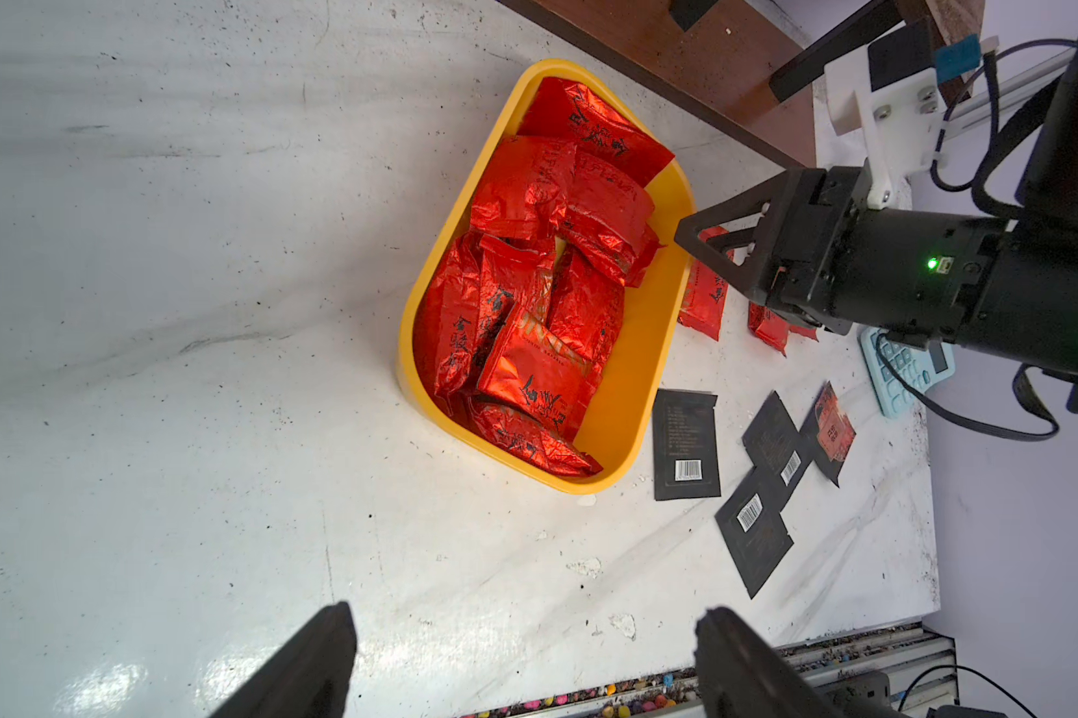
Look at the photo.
What does the red-and-black tea bag at (518, 206) measure across? Answer: 55 millimetres
